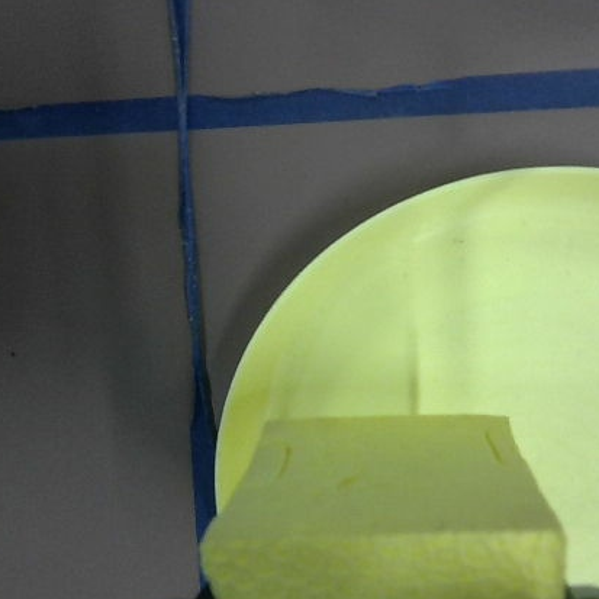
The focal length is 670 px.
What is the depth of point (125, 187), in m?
0.214
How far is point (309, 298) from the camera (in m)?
0.203
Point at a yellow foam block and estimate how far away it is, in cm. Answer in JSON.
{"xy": [383, 535], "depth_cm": 12.1}
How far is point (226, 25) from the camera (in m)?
0.200
